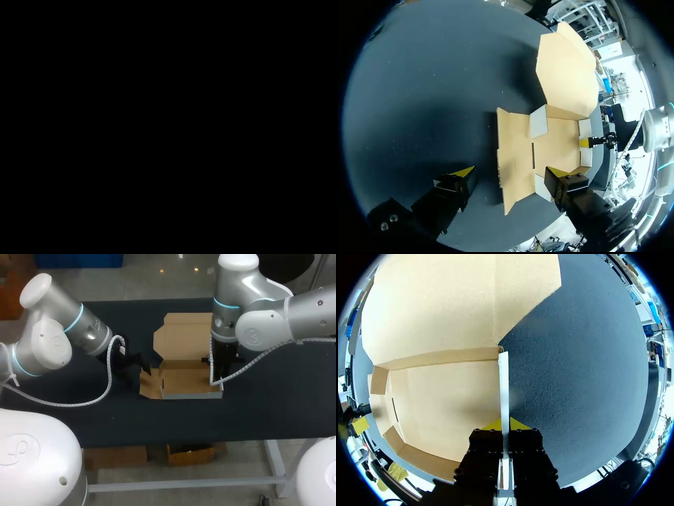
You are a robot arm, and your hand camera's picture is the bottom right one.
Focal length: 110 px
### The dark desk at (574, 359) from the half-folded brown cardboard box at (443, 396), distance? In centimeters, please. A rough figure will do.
approx 15 cm

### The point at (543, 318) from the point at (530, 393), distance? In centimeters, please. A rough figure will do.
approx 8 cm

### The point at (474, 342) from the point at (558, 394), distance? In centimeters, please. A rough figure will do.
approx 10 cm

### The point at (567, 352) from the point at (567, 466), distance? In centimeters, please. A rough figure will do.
approx 18 cm

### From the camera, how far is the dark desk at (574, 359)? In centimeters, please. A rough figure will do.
11 cm.

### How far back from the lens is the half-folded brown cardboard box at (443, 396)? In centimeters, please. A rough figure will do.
10 cm, roughly.

